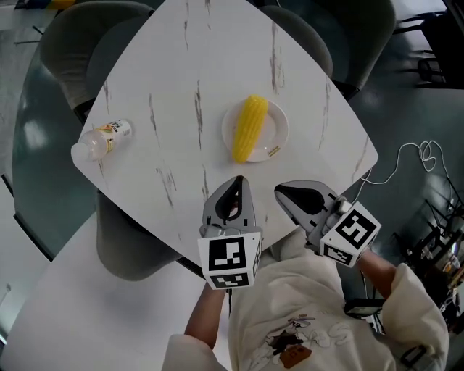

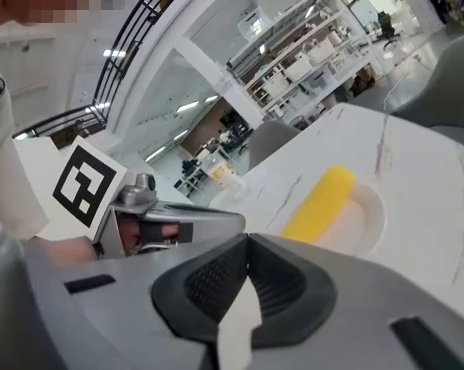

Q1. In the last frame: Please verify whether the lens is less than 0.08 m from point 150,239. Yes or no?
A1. no

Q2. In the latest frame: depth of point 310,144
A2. 0.39 m

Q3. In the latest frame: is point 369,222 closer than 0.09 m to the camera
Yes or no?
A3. no

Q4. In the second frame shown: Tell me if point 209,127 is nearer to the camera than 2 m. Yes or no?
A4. no

